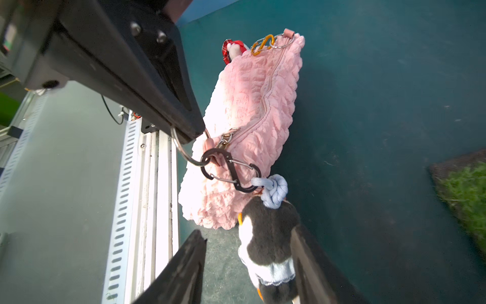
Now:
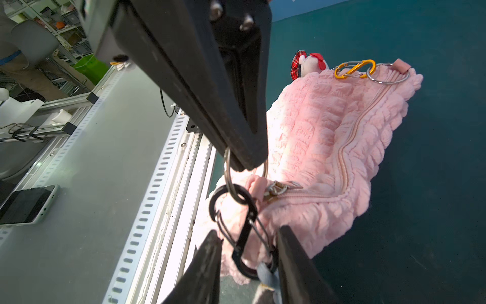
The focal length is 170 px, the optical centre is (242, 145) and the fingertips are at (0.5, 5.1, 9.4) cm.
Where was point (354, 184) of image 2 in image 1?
[269, 112]
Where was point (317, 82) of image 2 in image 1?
[241, 62]
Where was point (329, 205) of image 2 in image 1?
[257, 129]
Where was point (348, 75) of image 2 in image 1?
[260, 50]
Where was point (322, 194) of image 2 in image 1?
[252, 125]
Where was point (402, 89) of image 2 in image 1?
[292, 47]
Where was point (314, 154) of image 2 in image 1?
[250, 111]
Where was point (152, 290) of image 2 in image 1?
[148, 269]
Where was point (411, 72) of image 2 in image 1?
[296, 36]
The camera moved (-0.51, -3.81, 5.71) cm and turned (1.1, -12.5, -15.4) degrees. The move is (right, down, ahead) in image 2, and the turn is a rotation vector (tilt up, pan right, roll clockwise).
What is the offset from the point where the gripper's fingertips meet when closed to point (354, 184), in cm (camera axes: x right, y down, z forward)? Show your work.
In image 1: (269, 112)
Lens distortion: small, but non-square pixels can throw off triangulation
Estimated depth ~ 13.5 cm
Right of the camera ~ 8.8 cm
Down from the camera ~ 2.9 cm
Offset = (right, down, depth) - fingertips = (8.8, 2.9, 13.5) - (0.5, 5.1, 9.4) = (8.3, -2.2, 4.1) cm
Between the fingers? no
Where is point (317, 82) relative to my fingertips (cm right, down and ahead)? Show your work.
In image 1: (241, 62)
Lens distortion: small, but non-square pixels can throw off triangulation
Estimated depth ~ 22.3 cm
Right of the camera ~ 9.8 cm
Down from the camera ~ -7.7 cm
Offset = (right, down, depth) - fingertips = (9.8, -7.7, 22.3) - (0.5, 5.1, 9.4) = (9.3, -12.8, 12.9) cm
Between the fingers? no
